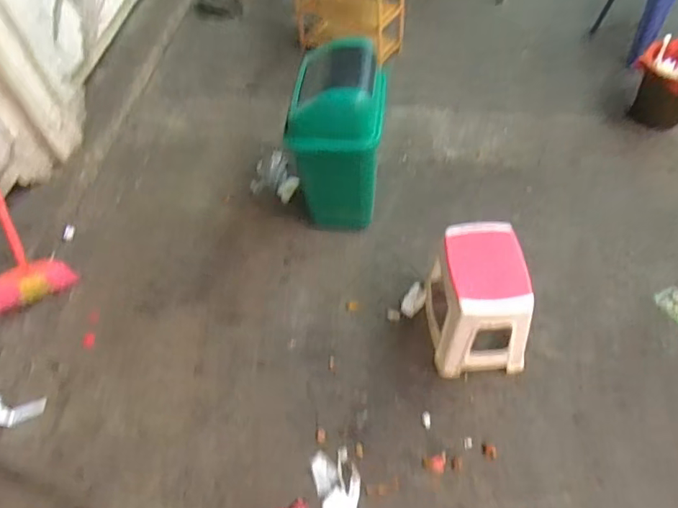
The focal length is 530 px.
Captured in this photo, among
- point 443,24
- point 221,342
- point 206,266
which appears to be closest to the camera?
point 221,342

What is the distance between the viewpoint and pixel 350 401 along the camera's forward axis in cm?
153.1

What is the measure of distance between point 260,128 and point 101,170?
0.67m

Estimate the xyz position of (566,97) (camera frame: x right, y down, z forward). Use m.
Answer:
(1.135, -0.780, 2.621)

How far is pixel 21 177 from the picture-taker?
186.5 centimetres

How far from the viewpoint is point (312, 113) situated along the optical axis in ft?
4.93

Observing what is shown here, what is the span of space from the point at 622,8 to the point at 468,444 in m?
2.13

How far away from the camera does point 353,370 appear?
62.42 inches

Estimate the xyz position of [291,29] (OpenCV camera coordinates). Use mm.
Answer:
(-236, -1103, 2588)

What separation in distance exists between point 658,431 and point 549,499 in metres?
0.37

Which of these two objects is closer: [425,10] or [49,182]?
[49,182]

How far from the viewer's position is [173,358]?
1665 mm

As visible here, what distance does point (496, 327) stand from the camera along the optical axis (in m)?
1.43

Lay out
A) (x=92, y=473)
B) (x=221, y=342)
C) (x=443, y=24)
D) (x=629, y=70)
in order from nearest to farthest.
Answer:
1. (x=92, y=473)
2. (x=221, y=342)
3. (x=629, y=70)
4. (x=443, y=24)

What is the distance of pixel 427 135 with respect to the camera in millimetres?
2217

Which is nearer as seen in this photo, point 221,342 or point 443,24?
point 221,342

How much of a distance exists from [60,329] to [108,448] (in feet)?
1.53

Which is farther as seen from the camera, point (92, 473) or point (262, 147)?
point (262, 147)

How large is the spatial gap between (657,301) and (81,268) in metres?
1.95

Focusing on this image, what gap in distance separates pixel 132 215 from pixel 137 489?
1.02 m

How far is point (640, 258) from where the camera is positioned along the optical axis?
5.980 feet

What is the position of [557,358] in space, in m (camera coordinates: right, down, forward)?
(0.650, 0.311, 1.564)

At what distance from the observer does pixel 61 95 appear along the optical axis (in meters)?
2.03
